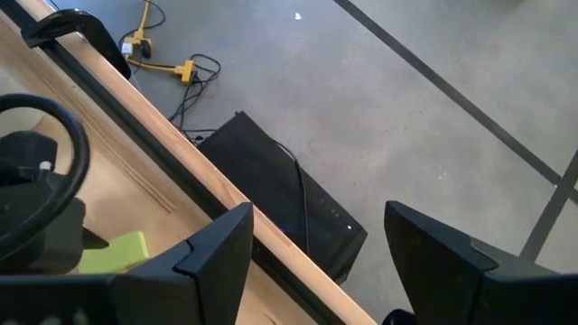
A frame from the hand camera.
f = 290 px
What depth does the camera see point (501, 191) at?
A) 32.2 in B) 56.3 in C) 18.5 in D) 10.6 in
B
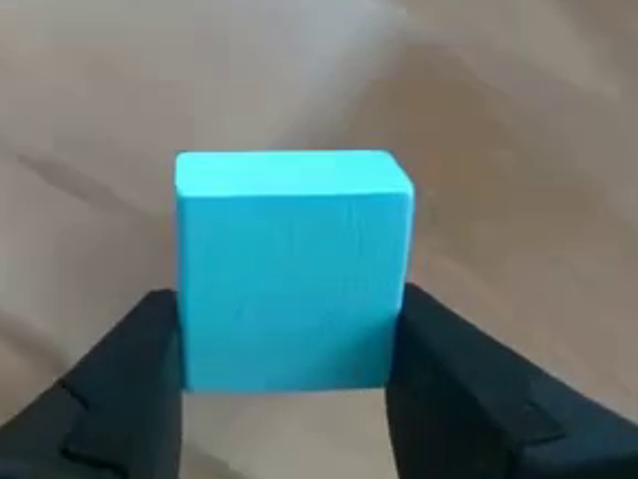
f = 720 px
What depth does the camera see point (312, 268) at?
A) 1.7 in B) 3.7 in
B
